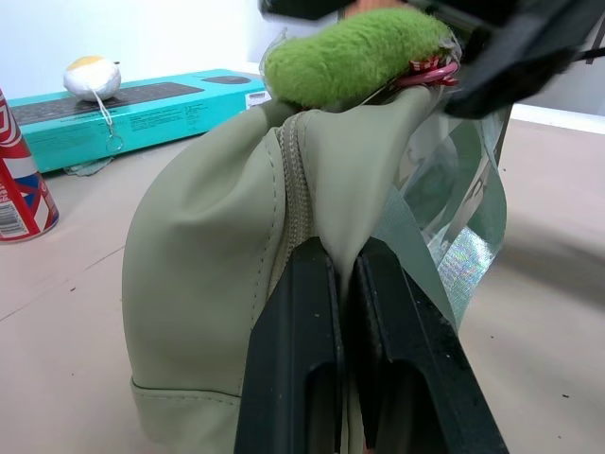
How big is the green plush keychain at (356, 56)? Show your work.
Actual span ≈ 6.1 cm
Opposite edges: (271, 89), (444, 24)
Span in pixels = √((444 − 271)² + (89 − 24)²) = 185 px
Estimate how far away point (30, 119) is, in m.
0.401
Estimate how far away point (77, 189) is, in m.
0.387
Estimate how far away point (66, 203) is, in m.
0.364
